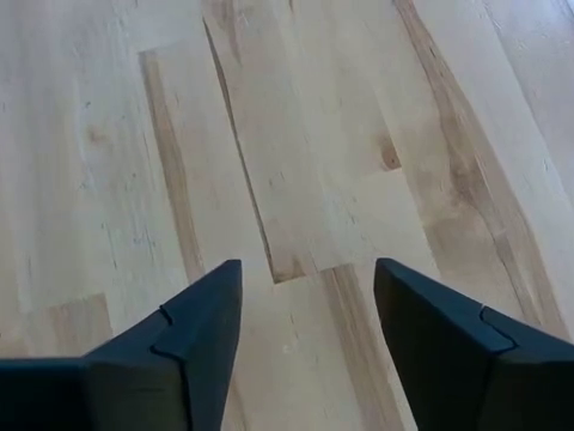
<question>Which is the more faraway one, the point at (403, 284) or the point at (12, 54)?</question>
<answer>I think the point at (12, 54).</answer>
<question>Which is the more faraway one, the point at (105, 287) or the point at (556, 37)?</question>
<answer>I think the point at (556, 37).</answer>
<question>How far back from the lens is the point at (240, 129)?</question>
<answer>Maybe 22.5 centimetres.</answer>
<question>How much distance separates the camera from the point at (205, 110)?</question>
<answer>22.6 centimetres.</answer>
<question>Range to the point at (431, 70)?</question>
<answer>Looks like 23.8 centimetres.</answer>
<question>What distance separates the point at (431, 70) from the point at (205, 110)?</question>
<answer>I'd say 13.9 centimetres.</answer>
